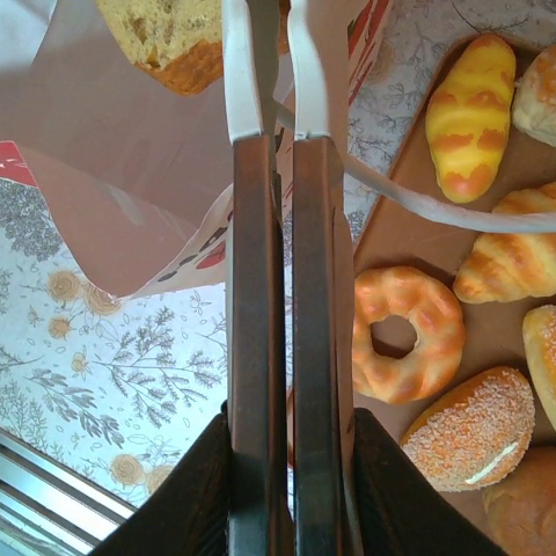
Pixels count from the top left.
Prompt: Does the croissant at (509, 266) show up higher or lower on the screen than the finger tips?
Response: higher

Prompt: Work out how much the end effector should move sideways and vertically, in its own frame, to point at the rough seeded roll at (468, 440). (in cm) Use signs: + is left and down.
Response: -12.5, 16.2

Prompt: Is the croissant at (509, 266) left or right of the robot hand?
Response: right

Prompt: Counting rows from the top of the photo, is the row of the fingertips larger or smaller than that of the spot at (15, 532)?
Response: smaller

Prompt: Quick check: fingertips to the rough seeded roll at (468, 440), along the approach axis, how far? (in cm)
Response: 15.3

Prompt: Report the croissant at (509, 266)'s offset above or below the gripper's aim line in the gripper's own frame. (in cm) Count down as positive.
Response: 6.1

